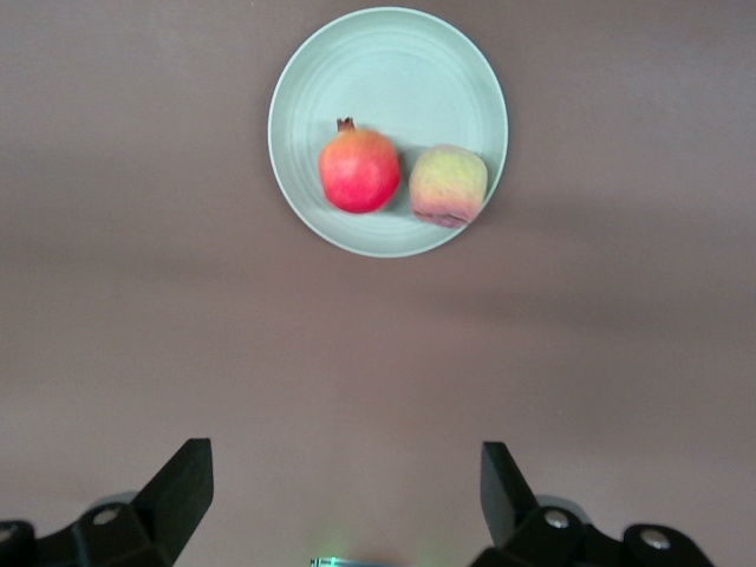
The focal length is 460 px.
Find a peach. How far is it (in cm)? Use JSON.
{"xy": [447, 183], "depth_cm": 40.5}
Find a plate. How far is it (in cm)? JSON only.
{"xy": [390, 58], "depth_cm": 42.7}
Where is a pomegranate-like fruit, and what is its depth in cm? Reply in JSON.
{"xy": [358, 171], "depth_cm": 38.5}
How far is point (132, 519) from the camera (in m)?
0.109
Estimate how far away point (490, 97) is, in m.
0.425
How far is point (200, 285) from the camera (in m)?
0.519
